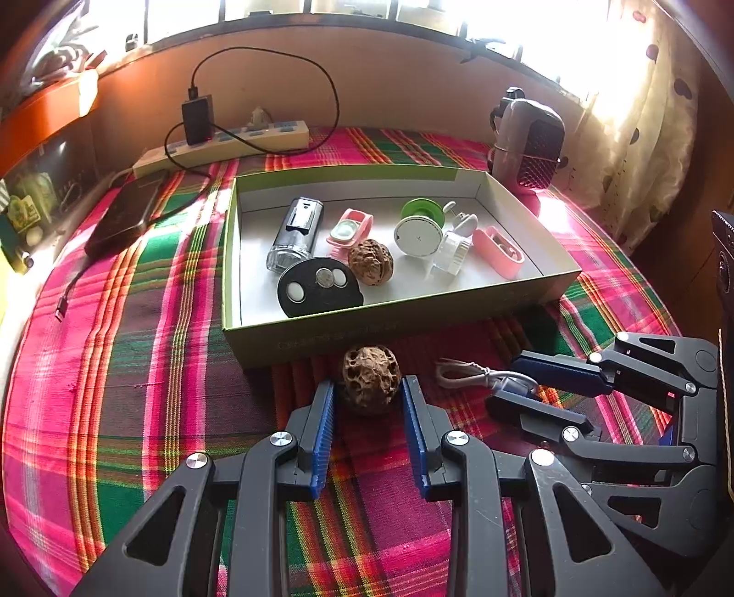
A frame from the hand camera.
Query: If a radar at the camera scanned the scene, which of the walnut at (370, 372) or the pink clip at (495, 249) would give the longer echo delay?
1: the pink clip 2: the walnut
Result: 1: the pink clip
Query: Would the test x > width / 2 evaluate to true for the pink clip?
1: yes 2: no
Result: 1: yes
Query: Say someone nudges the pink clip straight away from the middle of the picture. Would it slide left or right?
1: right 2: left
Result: 1: right
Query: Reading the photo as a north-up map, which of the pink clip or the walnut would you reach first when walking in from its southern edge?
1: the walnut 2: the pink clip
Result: 1: the walnut
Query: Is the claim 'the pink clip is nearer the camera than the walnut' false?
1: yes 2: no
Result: 1: yes
